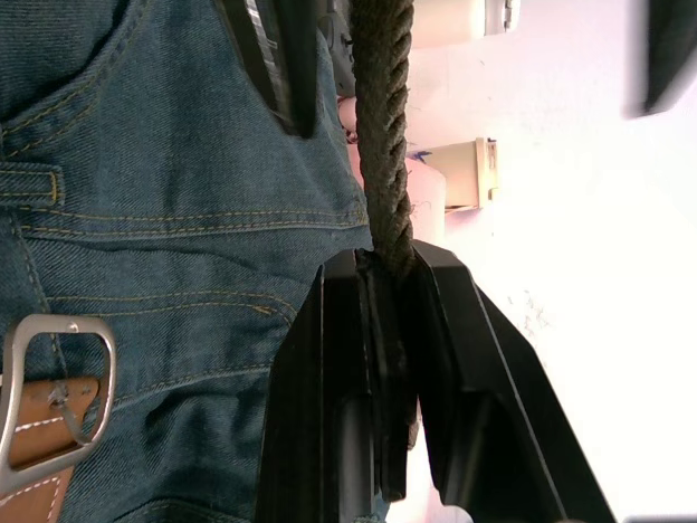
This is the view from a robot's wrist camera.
Q: How far is the spot at (35,64) beyond the braided belt at pixel (385,114) as seen from the camera in cm? Digits only.
A: 4.0
Q: the spot at (231,225) vs the spot at (38,307), which is further away
A: spot at (231,225)
Q: I want to know how far the spot at (237,20) is from the camera. [cm] Digits only.
A: 7.0
Q: how far away is the spot at (27,267) from the camera in this shot
[cm] Digits only.
A: 11.9
Q: What's the depth of the spot at (379,300) in this frame in cm? Digits only.
A: 7.5
Q: Please report the distance between the lens and the spot at (137,129). [cm] Digits only.
A: 15.0
Q: From the spot at (379,300), how far is the braided belt at pixel (385,114) in cm? Digits only.
A: 3.4
